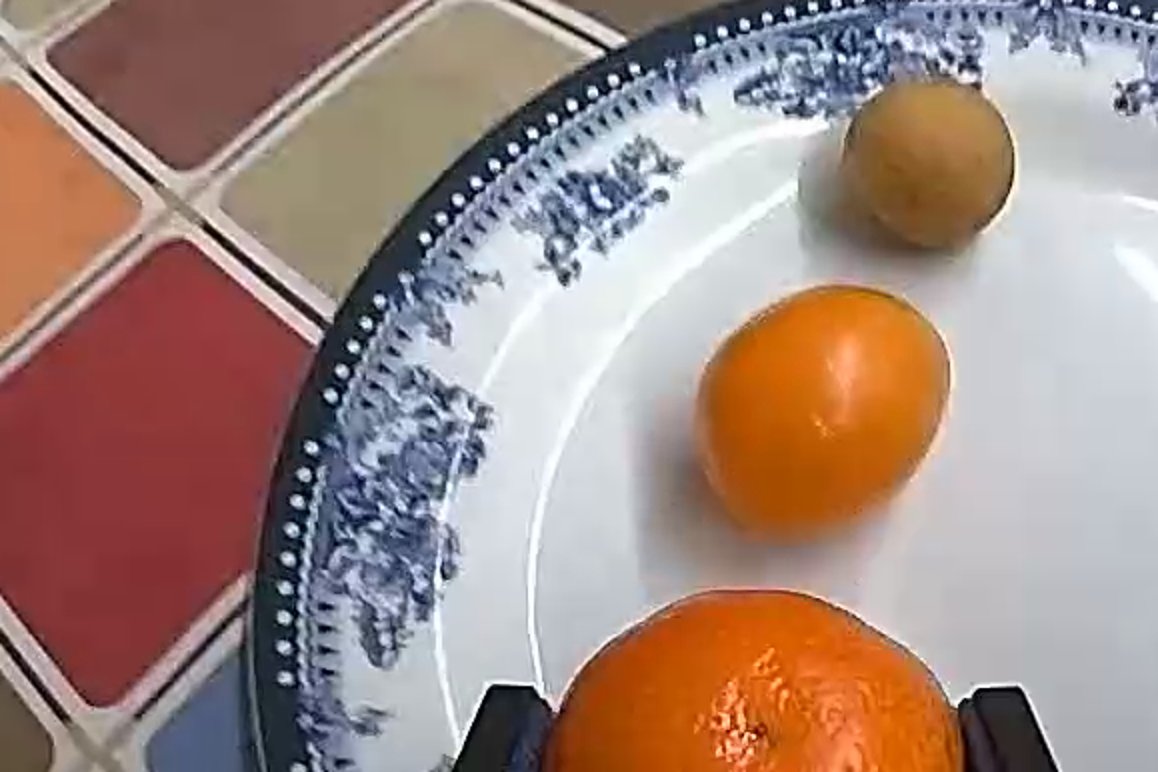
> Look at the blue-and-white plate at pixel (409, 453): is the brownish round fruit at pixel (929, 163) to its left or its right in the photo?
Right
> Is the width of the brownish round fruit at pixel (929, 163) small enough for fingers that open to 4 centimetres?
Yep
> To put the brownish round fruit at pixel (929, 163) at the blue-and-white plate at pixel (409, 453), which way in the frame must it move? Answer with up or down.
Down
